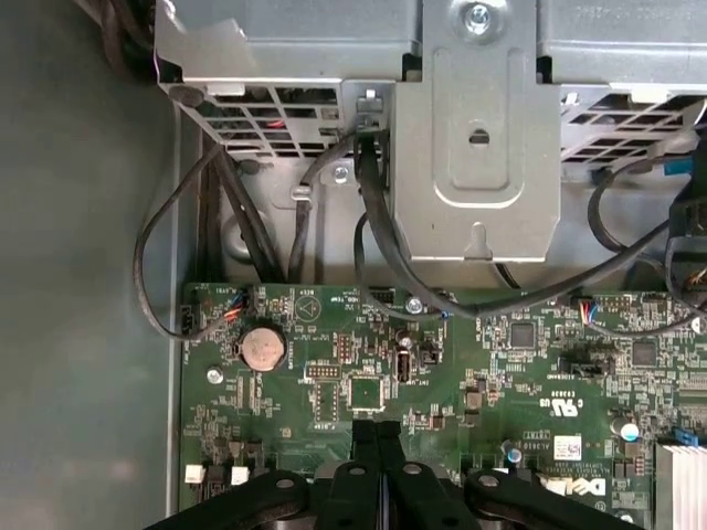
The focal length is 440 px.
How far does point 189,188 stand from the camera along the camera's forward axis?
21.4cm

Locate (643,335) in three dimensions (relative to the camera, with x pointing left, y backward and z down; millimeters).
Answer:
(-138, -205, 31)

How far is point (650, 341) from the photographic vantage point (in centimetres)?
20.6

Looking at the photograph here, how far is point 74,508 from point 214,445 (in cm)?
7.6

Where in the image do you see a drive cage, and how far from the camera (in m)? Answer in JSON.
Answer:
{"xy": [476, 120], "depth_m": 0.128}

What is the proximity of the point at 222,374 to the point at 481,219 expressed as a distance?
0.14m

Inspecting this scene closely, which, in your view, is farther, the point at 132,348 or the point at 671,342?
the point at 671,342

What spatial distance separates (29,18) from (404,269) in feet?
0.41

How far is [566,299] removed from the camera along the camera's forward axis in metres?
0.21

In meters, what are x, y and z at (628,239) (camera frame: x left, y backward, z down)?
(-0.141, -0.221, -0.016)

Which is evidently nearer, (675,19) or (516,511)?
(516,511)

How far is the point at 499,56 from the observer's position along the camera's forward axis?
0.13m

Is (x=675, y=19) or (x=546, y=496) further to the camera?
(x=675, y=19)

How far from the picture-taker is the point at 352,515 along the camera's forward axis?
87 millimetres

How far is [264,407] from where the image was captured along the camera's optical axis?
0.21 meters

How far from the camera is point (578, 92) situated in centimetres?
13.5

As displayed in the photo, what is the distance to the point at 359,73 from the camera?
0.13 m

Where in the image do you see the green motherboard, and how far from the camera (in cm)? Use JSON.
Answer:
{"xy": [498, 375], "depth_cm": 20.7}

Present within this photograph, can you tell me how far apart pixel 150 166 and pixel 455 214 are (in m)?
0.13
